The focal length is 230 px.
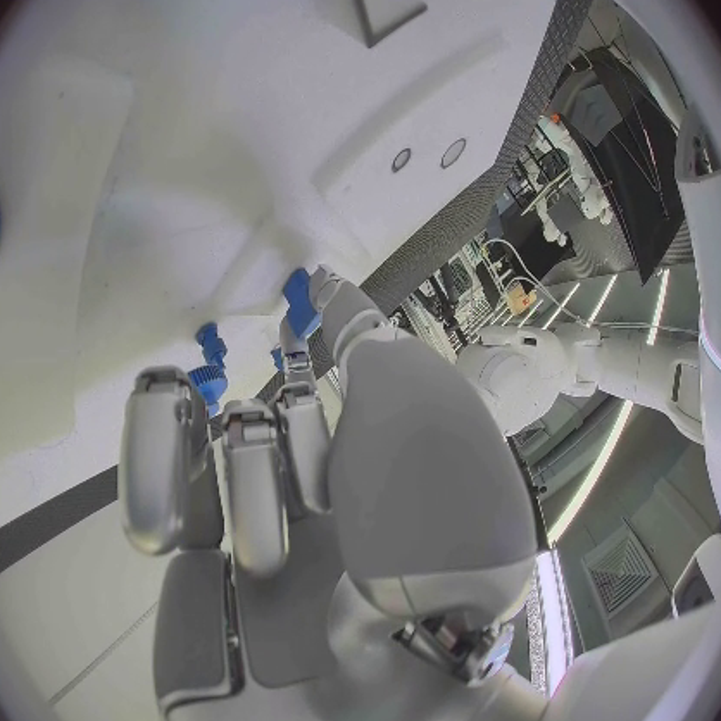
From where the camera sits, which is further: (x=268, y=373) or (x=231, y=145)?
(x=268, y=373)

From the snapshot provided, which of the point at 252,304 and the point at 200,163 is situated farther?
the point at 252,304

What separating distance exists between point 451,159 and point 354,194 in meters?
0.082

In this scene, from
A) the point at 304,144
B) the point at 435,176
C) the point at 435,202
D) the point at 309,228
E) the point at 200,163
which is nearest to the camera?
the point at 200,163

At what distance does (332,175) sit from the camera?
0.089 meters

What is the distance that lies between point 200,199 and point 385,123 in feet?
0.252

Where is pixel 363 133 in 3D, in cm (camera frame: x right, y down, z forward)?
(0.2, -7.6, 8.0)

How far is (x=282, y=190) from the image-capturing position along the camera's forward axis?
83mm

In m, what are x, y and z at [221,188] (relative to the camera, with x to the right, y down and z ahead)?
(-0.047, -0.048, 0.063)

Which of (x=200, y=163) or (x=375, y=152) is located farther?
(x=375, y=152)

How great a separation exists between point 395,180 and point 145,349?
0.152m

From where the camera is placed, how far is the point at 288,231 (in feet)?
0.347

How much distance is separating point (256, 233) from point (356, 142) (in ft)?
0.176

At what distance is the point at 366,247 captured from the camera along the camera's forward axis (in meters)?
0.175

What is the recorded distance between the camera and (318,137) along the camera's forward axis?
0.071 m

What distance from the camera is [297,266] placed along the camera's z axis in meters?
0.136

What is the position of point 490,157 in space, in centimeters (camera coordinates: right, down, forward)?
(12.6, -15.8, 17.4)

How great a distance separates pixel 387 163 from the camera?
4.00 inches

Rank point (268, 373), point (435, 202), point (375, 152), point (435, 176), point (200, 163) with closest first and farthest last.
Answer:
point (200, 163) < point (375, 152) < point (435, 176) < point (435, 202) < point (268, 373)

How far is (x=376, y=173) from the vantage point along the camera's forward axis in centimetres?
10.4

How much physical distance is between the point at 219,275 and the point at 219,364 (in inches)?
1.81

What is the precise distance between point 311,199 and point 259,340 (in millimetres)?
120

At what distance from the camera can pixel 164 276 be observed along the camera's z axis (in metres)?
0.070
